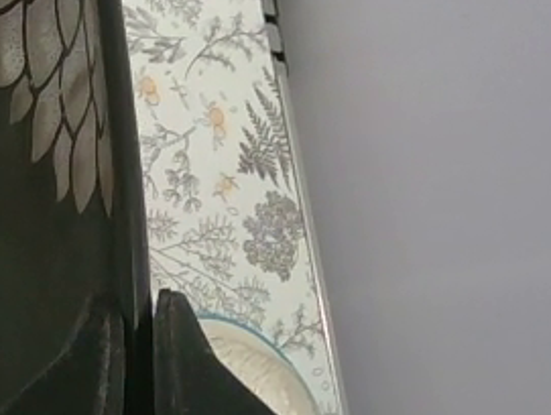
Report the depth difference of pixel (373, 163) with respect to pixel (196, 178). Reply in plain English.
Subtracting the depth of pixel (196, 178) from that of pixel (373, 163) gives 0.103 metres.
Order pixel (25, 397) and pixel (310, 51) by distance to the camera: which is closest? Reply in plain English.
Of pixel (310, 51) and pixel (25, 397), the one nearer the lens is pixel (25, 397).
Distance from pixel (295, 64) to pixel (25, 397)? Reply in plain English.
As the crow flies, pixel (25, 397) to pixel (295, 64) is 0.551 metres.
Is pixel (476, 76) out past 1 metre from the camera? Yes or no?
No.
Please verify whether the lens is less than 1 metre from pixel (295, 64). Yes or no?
Yes.
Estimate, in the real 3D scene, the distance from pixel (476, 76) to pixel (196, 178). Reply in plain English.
A straight line from pixel (476, 76) to pixel (196, 178) would be 0.197 metres long.
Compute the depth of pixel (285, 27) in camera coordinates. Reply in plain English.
Relative to the camera, pixel (285, 27) sits at a depth of 0.630 metres.
